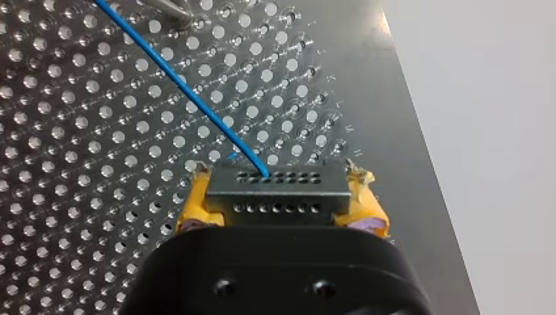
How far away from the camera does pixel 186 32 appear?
0.31m

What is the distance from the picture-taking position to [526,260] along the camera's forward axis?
38.7 cm

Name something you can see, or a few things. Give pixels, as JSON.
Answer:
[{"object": "grey multi-hole connector", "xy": [276, 193]}, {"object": "blue cable", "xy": [192, 96]}]

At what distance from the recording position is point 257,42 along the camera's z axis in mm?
311

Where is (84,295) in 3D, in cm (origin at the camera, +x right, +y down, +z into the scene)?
(-17.6, 11.5, 35.8)

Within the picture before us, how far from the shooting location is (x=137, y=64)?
314mm

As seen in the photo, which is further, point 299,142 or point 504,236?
point 504,236

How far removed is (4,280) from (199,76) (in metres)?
0.25

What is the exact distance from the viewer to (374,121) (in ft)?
1.08

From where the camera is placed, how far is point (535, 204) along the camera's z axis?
37.5 centimetres

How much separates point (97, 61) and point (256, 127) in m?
0.14

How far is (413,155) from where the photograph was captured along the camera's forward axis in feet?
1.11

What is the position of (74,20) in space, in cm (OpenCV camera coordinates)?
(-15.8, -11.4, 30.6)

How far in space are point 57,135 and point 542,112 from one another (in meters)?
0.42

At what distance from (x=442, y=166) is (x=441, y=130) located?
0.106 feet

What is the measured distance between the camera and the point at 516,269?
15.27 inches
